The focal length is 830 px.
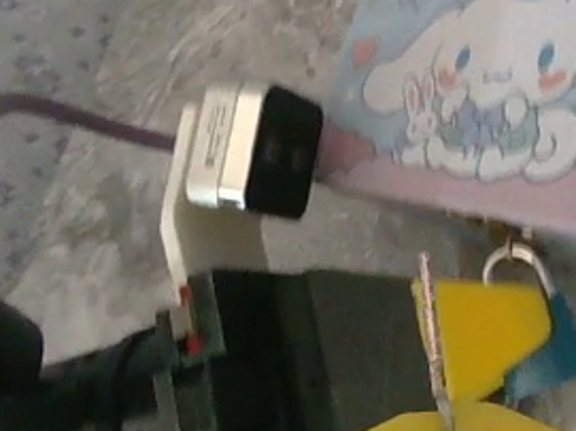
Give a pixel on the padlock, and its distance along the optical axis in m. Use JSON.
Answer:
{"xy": [549, 357], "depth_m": 0.224}

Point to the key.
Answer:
(428, 321)

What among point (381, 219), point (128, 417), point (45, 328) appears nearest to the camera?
point (128, 417)

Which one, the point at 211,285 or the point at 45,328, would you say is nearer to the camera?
the point at 211,285

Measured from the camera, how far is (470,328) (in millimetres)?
212

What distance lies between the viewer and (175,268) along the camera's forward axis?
0.793 feet

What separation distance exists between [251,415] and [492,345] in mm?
63

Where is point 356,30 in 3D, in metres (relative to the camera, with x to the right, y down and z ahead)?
(0.025, -0.067, 0.299)

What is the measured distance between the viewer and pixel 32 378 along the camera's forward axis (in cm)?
25.5

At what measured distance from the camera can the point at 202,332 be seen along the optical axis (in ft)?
0.723

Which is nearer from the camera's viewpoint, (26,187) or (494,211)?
(494,211)

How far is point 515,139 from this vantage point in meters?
0.212

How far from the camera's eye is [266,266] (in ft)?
0.828

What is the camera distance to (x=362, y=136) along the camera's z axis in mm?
273

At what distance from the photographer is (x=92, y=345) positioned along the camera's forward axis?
0.583 meters

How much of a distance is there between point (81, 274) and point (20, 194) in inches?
8.67

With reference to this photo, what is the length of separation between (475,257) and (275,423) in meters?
0.129

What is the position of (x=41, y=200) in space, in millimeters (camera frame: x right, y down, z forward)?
(-229, -16, 845)

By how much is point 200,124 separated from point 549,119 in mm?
105
